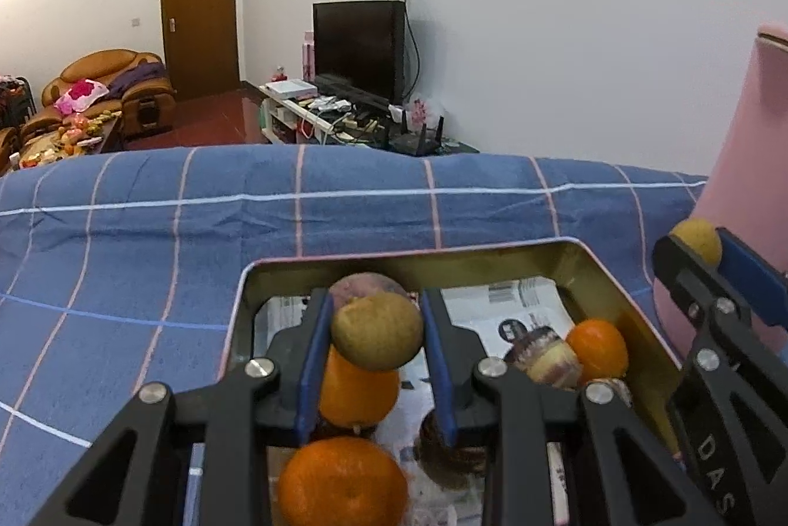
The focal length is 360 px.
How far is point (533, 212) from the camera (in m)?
0.240
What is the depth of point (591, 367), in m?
0.145
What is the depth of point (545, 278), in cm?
22.3
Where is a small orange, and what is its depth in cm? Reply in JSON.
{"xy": [341, 490], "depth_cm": 9.2}
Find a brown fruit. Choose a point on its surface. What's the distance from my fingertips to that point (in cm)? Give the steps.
Where the fingertips would meet: at (374, 303), depth ~ 13.1 cm
Brown fruit: at (377, 331), depth ~ 10.1 cm
Forward = object depth - fingertip depth = 10.1 - 13.1 = -3.0 cm
Right of the fingertips ~ 0.1 cm
Down from the fingertips ~ 0.1 cm
Total distance = sqrt(forward**2 + right**2 + down**2) = sqrt((-3.0)**2 + 0.1**2 + 0.1**2) = 3.0 cm
